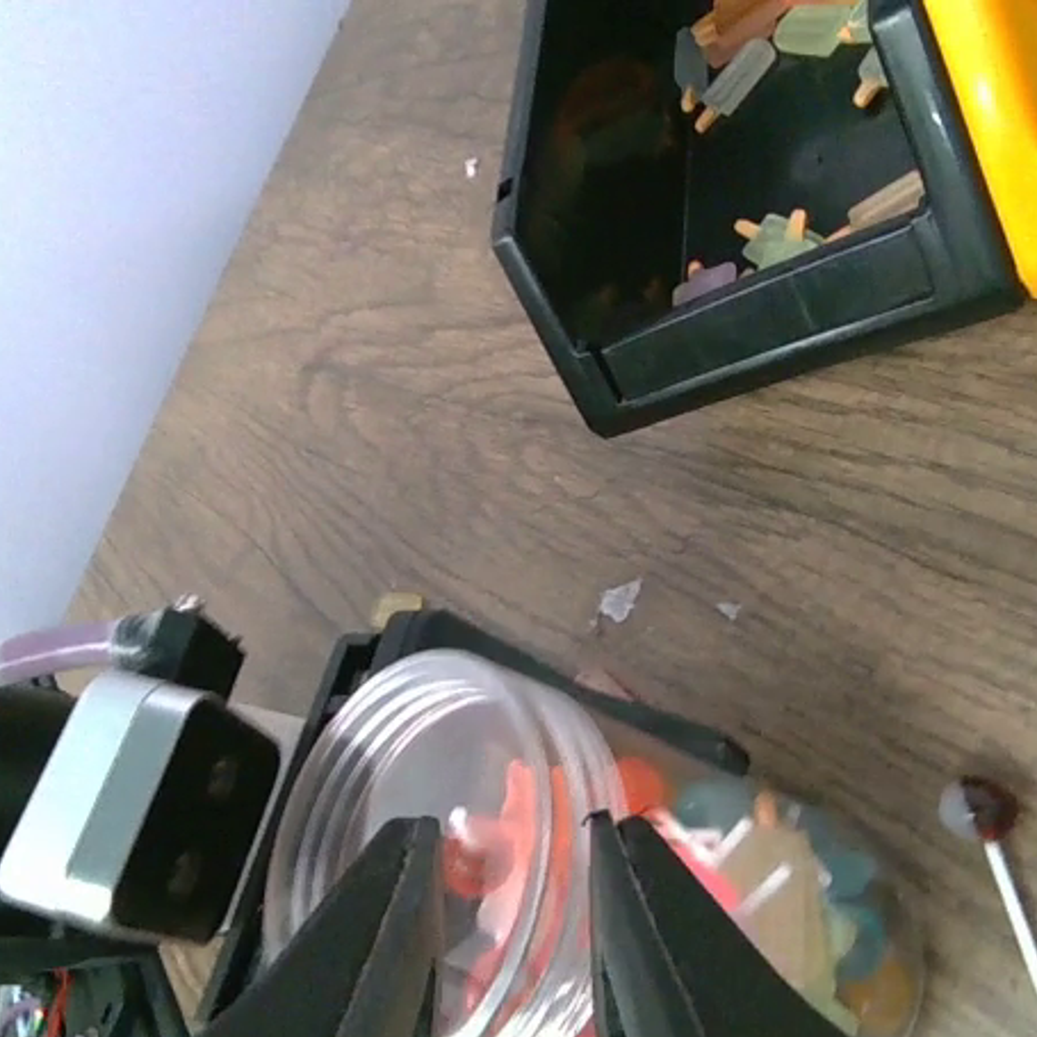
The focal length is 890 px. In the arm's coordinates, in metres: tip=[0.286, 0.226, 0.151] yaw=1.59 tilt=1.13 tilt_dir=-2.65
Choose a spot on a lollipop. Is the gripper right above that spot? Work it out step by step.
Lollipop: at (976, 810)
Spot straight below the gripper: (978, 945)
Gap right in the image ≈ 0.009 m
Gap up in the image ≈ 0.024 m
Image right, in the arm's axes = (cos(yaw), sin(yaw)) = (cos(1.59), sin(1.59)) = (-0.019, 1.000)
Image up, in the arm's axes = (-sin(yaw), cos(yaw)) = (-1.000, -0.019)
Move = gap right × image right + gap up × image up = 0.009 × (-0.019, 1.000) + 0.024 × (-1.000, -0.019) = (-0.024, 0.009) m
New position = tip + move = (0.286, 0.226) + (-0.024, 0.009) = (0.262, 0.235) m
Length of the move = √((-0.024)² + 0.009²) = 0.026 m
Lined up (within 0.02 m)? 0.026 ≥ 0.02, so no
